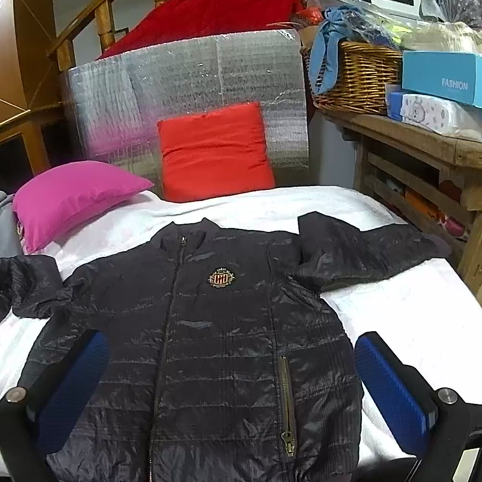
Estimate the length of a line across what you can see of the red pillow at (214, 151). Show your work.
Physical span ≈ 39.7 cm
Endpoints: (162, 160), (266, 144)
Span in pixels = √((266 − 162)² + (160 − 144)²) = 105 px
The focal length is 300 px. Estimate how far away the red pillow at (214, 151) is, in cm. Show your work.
Depth = focal length × physical span / span in pixels = 300 × 39.7 / 105 = 113.4 cm
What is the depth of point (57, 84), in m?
1.050
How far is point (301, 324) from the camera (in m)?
0.426
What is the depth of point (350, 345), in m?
0.373
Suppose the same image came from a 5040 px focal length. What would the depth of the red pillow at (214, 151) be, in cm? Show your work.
Depth = focal length × physical span / span in pixels = 5040 × 39.7 / 105 = 1905.6 cm
